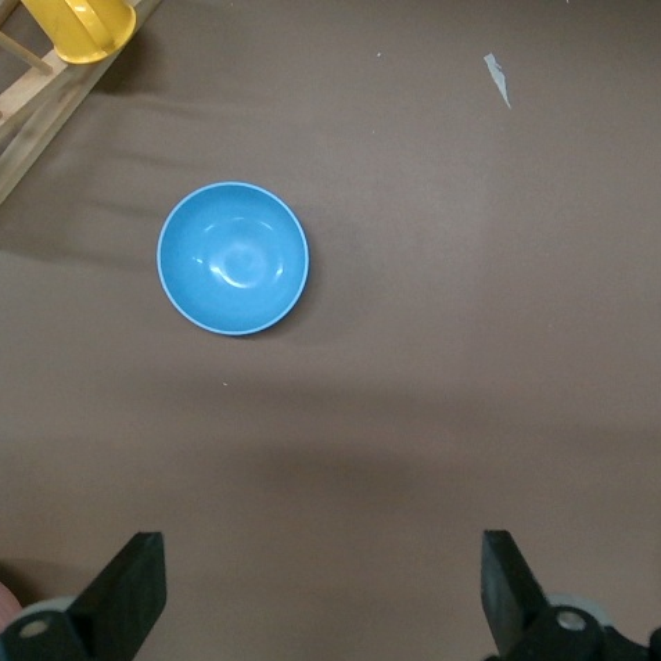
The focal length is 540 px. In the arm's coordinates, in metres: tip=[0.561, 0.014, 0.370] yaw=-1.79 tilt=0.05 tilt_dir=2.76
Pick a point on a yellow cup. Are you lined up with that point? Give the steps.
Yellow cup: pixel (85, 31)
Spot straight below the gripper: (352, 350)
Offset right in the image ≈ -0.200 m
Offset up in the image ≈ 0.267 m
Image right, in the arm's axes = (cos(yaw), sin(yaw)) = (cos(-1.79), sin(-1.79)) = (-0.217, -0.976)
Image up, in the arm's axes = (-sin(yaw), cos(yaw)) = (0.976, -0.217)
Move = offset right × image right + offset up × image up = -0.200 × (-0.217, -0.976) + 0.267 × (0.976, -0.217) = (0.304, 0.137) m
New position = tip + move = (0.561, 0.014) + (0.304, 0.137) = (0.865, 0.151) m
Length of the move = √(0.304² + 0.137²) = 0.333 m
Lined up (within 0.02 m)? 0.333 ≥ 0.02, so no
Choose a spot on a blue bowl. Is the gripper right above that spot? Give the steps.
Blue bowl: pixel (233, 248)
Spot straight below the gripper: (352, 350)
Offset right in the image ≈ -0.111 m
Offset up in the image ≈ 0.101 m
Image right, in the arm's axes = (cos(yaw), sin(yaw)) = (cos(-1.79), sin(-1.79)) = (-0.217, -0.976)
Image up, in the arm's axes = (-sin(yaw), cos(yaw)) = (0.976, -0.217)
Move = offset right × image right + offset up × image up = -0.111 × (-0.217, -0.976) + 0.101 × (0.976, -0.217) = (0.123, 0.086) m
New position = tip + move = (0.561, 0.014) + (0.123, 0.086) = (0.684, 0.100) m
Length of the move = √(0.123² + 0.086²) = 0.150 m
Lined up (within 0.02 m)? 0.150 ≥ 0.02, so no
